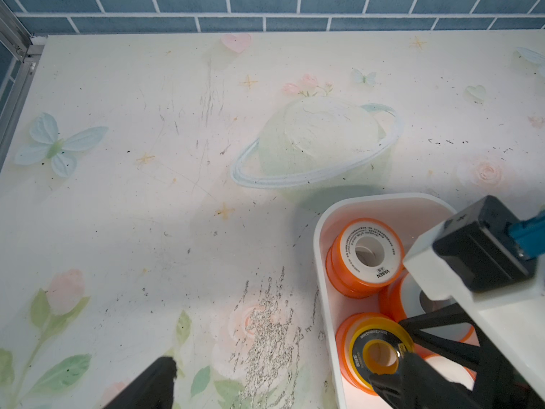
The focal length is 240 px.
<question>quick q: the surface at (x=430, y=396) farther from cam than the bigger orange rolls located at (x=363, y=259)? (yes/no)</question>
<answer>no</answer>
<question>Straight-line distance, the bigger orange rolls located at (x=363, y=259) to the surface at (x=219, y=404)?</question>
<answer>20.6 cm</answer>
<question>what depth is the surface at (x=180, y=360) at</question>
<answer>25.5 cm</answer>
